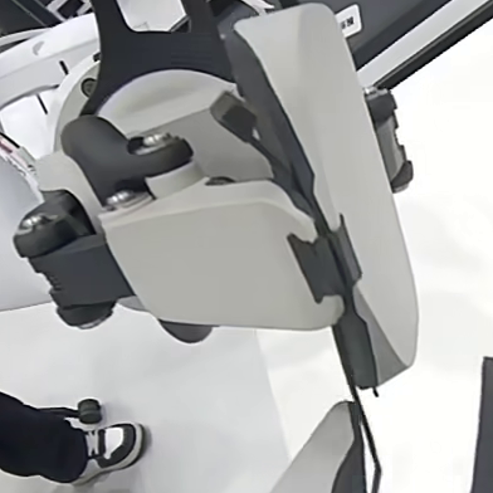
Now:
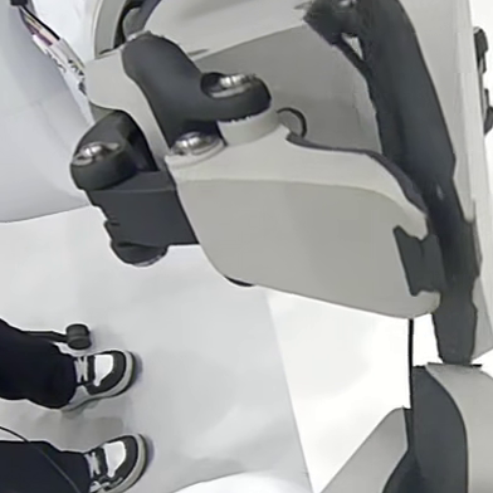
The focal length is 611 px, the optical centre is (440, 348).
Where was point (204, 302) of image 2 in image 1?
[210, 374]
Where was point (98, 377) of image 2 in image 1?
[109, 450]
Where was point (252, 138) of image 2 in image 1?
moved
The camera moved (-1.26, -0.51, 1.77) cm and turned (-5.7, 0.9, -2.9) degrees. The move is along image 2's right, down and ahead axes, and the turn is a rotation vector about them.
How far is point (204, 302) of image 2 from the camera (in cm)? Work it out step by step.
Match in image 1: (210, 374)
Lens distortion: small
Without the rotation = (210, 374) rotated by (5.7, -0.9, 2.9) degrees = (199, 301)
Shift in x = 199 - 204 = -5 px, too small to triangulate
Estimated depth ≈ 116.1 cm
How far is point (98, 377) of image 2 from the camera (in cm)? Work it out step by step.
Match in image 1: (109, 450)
Lens distortion: too large to triangulate
Estimated depth ≈ 114.0 cm
